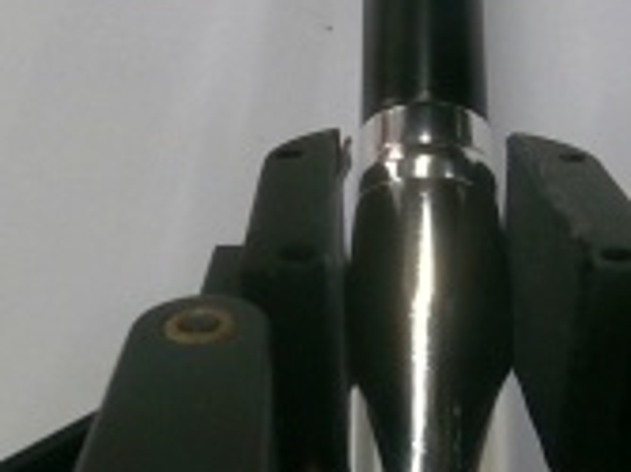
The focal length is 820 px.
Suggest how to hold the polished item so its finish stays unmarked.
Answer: Grip gently with soft pads.
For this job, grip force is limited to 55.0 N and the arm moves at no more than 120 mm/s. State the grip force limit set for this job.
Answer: The grip force limit is 55.0 N.
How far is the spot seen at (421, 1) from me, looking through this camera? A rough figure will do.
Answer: 11 cm
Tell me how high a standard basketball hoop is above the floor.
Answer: A standard basketball hoop is 10 feet, or about 3.05 metres, above the floor.
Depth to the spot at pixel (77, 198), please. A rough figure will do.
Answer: 16 cm
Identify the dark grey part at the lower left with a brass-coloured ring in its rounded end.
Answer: It is part of the gripper's linkage.
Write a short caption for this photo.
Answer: A shiny metal item with a black upper section sits between two dark gripper fingers.
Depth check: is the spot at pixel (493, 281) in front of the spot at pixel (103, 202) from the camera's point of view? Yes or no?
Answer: Yes
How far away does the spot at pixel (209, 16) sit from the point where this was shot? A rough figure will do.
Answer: 17 cm
